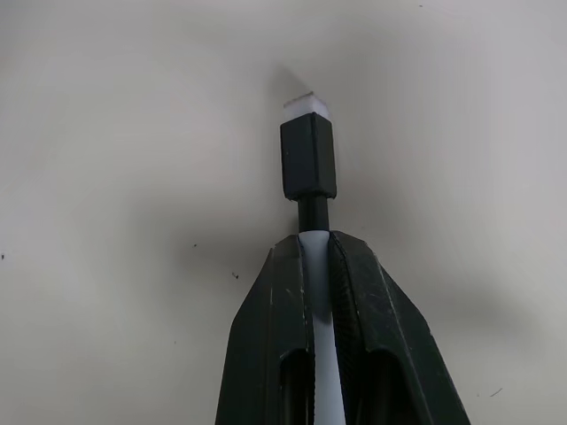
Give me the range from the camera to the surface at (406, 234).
4.0 inches.
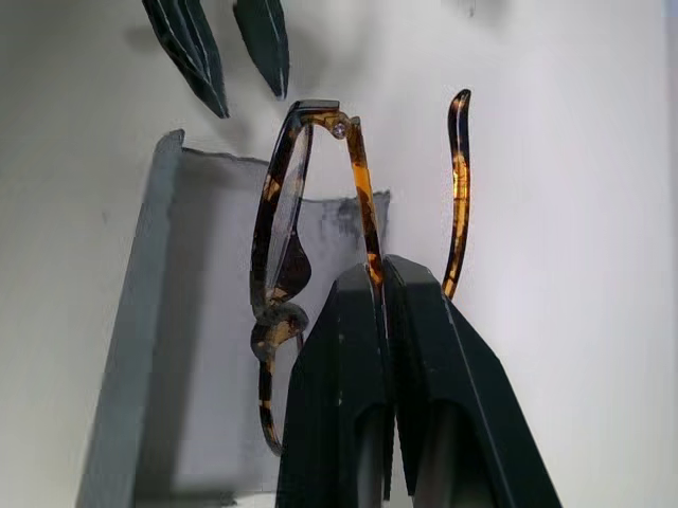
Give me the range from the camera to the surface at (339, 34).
10.8 inches.
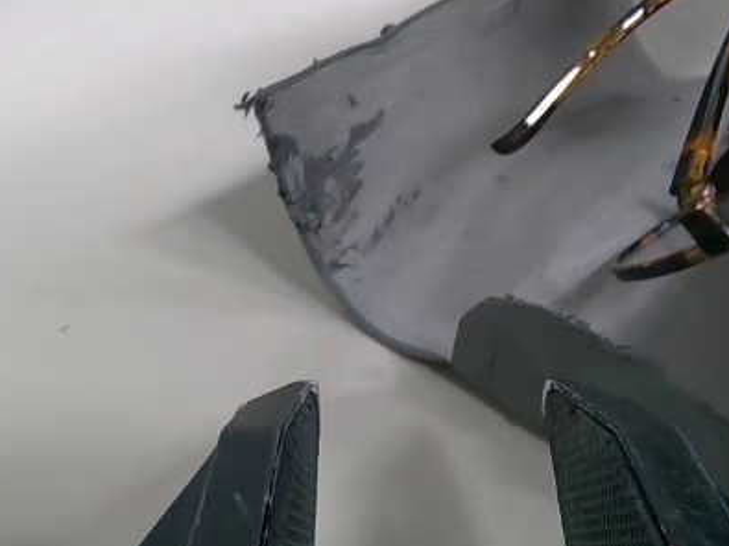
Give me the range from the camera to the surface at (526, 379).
5.0 inches.
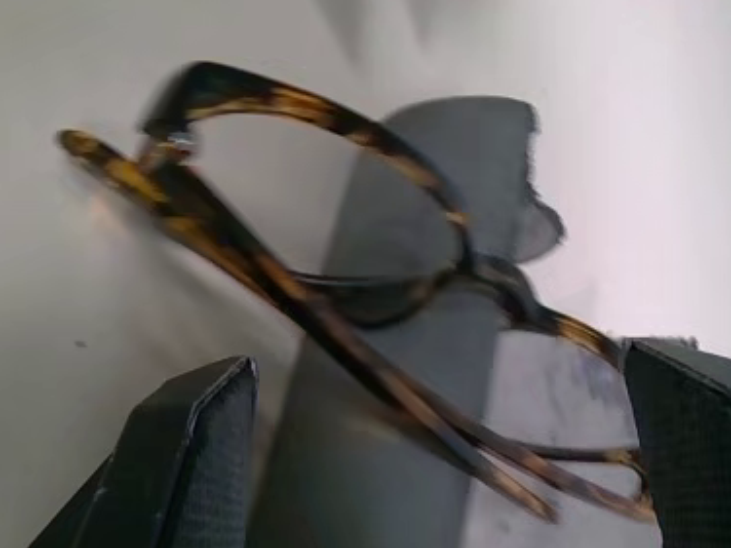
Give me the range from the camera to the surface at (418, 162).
5.4 inches.
